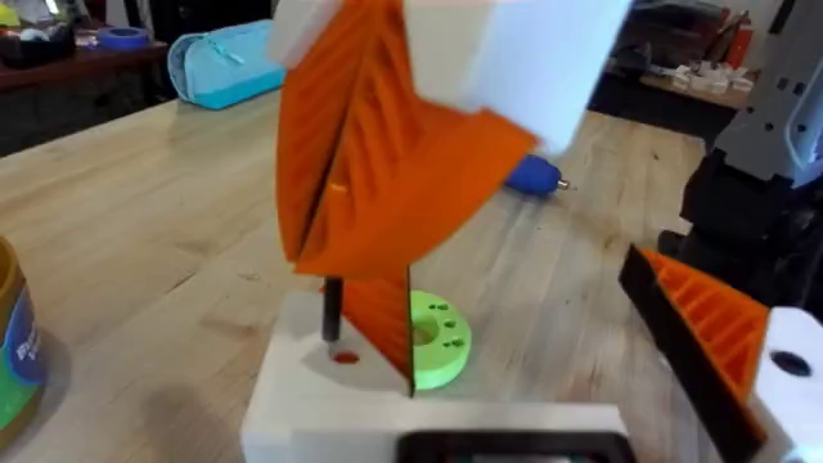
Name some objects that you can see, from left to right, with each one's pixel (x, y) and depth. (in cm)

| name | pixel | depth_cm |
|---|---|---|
| blue tape roll | [113, 37] | 137.3 |
| light blue pencil case | [221, 68] | 69.4 |
| lime green ring | [444, 350] | 33.7 |
| blue screwdriver | [536, 176] | 55.8 |

